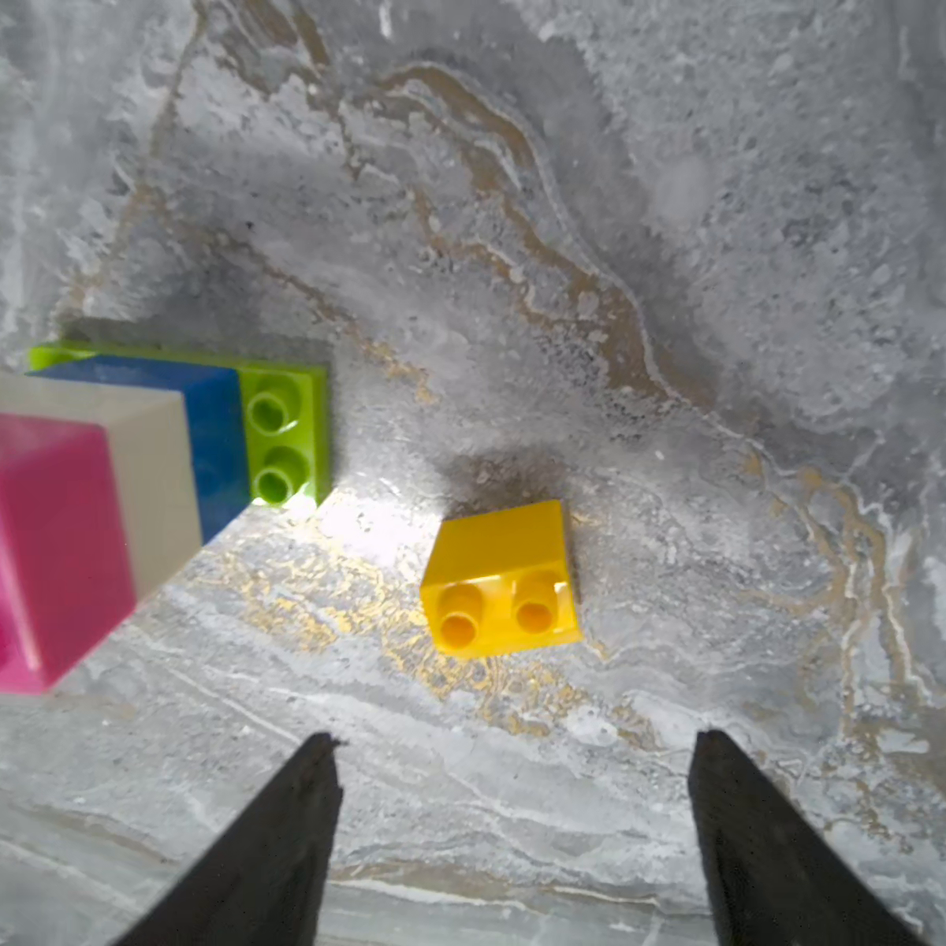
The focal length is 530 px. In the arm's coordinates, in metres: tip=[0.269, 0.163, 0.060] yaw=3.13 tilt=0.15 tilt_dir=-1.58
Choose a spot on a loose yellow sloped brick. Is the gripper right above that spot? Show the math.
Loose yellow sloped brick: at (501, 578)
Spot straight below the gripper: (526, 597)
Offset right in the picture ≈ -0.005 m
Offset up in the picture ≈ 0.022 m
Picture right, in the arm's axes = (cos(yaw), sin(yaw)) = (cos(3.13), sin(3.13)) = (-1.000, 0.012)
Picture up, in the arm's axes = (-sin(yaw), cos(yaw)) = (-0.012, -1.000)
Move = offset right * picture right + offset up * picture up = -0.005 * (-1.000, 0.012) + 0.022 * (-0.012, -1.000) = (0.005, -0.022) m
Goal = tip + move = (0.269, 0.163) + (0.005, -0.022) = (0.274, 0.141) m
Distance to move = sqrt(0.005^2 + (-0.022)^2) = 0.023 m
Lined up (within 0.02 m)? 0.023 >= 0.02, so no
